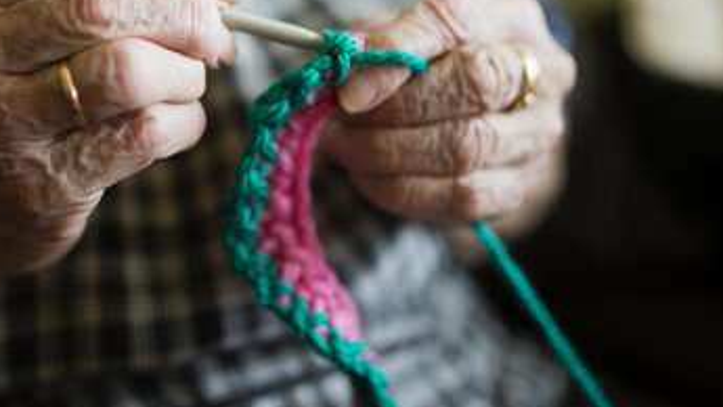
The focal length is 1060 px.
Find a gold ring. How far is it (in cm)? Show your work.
Pixel: (527, 78)
Endpoints: (522, 108), (529, 53)
Apparent span = √((529 − 522)² + (108 − 53)²) = 55 px
Physical span ≈ 1.9 cm
Depth = focal length × physical span / apparent span = 1060 × 1.9 / 55 = 36.6 cm
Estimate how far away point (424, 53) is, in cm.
35.1
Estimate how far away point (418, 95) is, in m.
0.355
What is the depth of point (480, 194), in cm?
37.6
